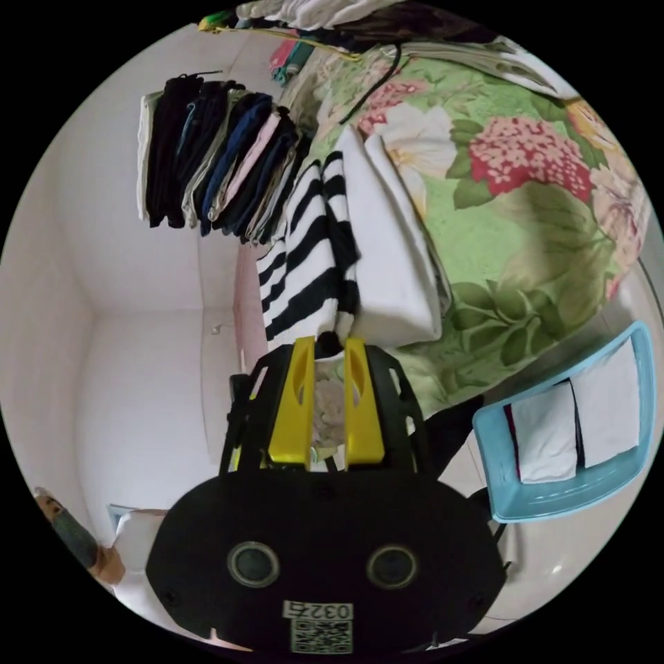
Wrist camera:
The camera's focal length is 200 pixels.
the spot at (377,270) or the spot at (208,279) in front ... The spot at (377,270).
distance between the spot at (294,252) and the spot at (208,279) ... 1.856m.
lens-to-spot at (231,173) distance ... 0.280m.
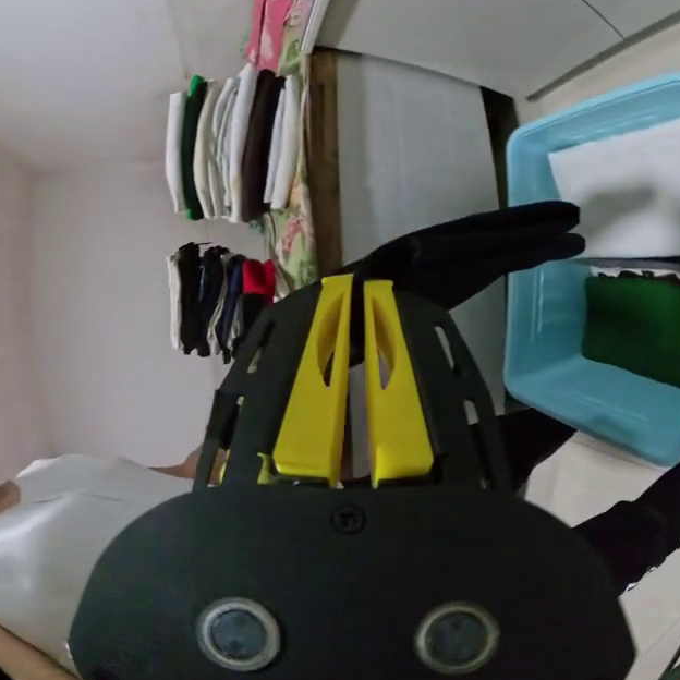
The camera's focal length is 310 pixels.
the spot at (549,393) or the spot at (192,330) in front ... The spot at (549,393).
distance between the spot at (275,189) and the spot at (549,393) ... 0.668m.
lens-to-spot at (191,289) distance ... 0.889m.
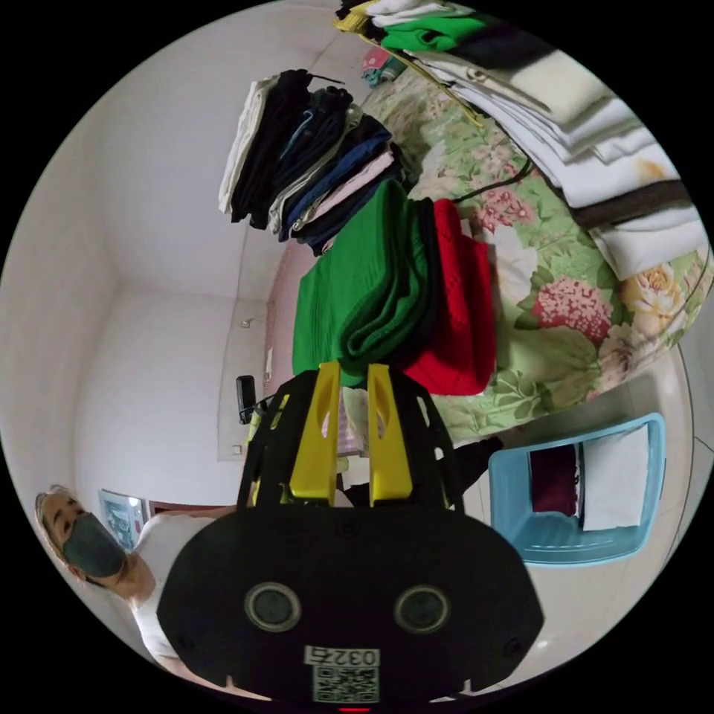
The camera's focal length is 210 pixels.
the spot at (218,329) or the spot at (367,174) in front ... The spot at (367,174).
distance between the spot at (382,198) and the spot at (367,174) ... 0.241m.
lens-to-spot at (175,404) distance ... 1.344m.
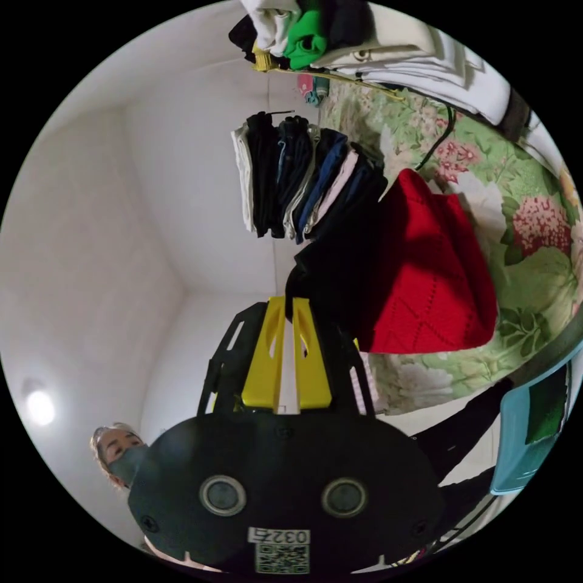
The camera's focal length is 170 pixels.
the spot at (215,232) or the spot at (219,169) in front ... The spot at (219,169).
distance between the spot at (413,401) and the spot at (219,169) ... 1.739m.
lens-to-spot at (215,303) distance ... 2.295m.
